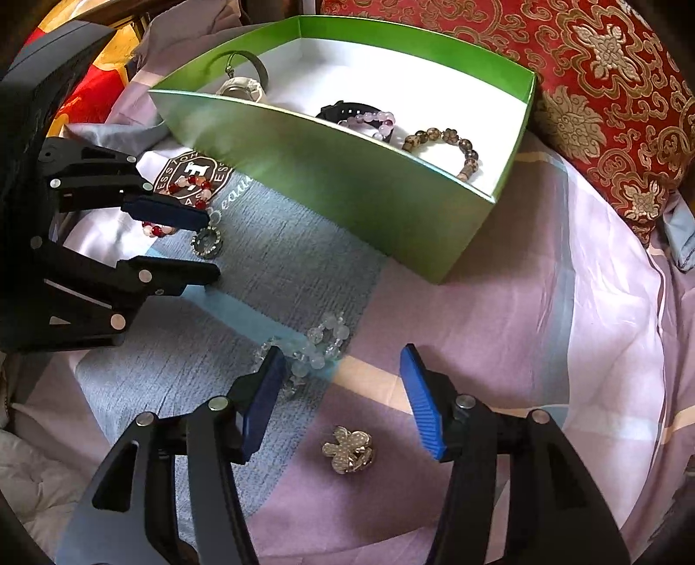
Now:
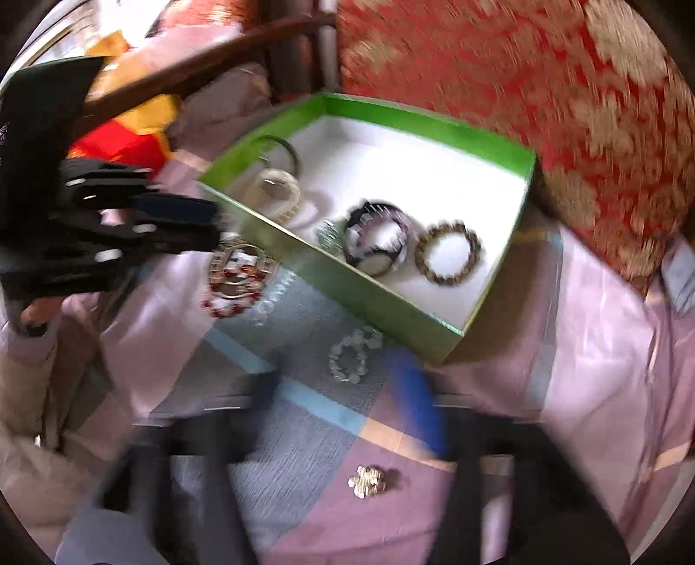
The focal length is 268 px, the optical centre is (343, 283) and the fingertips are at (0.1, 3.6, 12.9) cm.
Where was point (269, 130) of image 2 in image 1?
[237, 45]
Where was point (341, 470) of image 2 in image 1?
[310, 433]
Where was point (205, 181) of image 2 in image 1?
[161, 90]
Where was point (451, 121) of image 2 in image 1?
[443, 34]
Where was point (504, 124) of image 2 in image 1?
[501, 41]
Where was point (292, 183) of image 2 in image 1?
[259, 86]
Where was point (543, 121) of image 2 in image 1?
[544, 40]
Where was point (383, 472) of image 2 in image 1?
[371, 436]
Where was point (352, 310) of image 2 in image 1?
[324, 214]
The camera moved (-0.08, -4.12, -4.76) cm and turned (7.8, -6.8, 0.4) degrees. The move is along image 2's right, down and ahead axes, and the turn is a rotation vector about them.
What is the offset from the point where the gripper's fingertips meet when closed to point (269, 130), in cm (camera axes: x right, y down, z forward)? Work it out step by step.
Match in image 1: (237, 45)
Lens distortion: too large to triangulate
Depth by eye ~ 26.3 cm
Right of the camera ~ -8.5 cm
Down from the camera ~ -17.5 cm
Offset = (right, down, depth) - fingertips = (-8.5, -17.5, 26.3) - (0.1, 3.6, 12.9) = (-8.6, -21.1, 13.4) cm
If I closed now, would that point be between the fingertips? no
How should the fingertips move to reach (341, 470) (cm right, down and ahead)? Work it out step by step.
Match in image 1: (310, 433)
Lens distortion: too large to triangulate
Depth by eye ~ 14.6 cm
Right of the camera ~ -0.1 cm
Down from the camera ~ 12.4 cm
Offset = (right, down, depth) - fingertips = (-0.1, 12.4, 14.6) - (0.1, 3.6, 12.9) = (-0.2, 8.8, 1.7) cm
If I closed now, would that point be between the fingertips? no
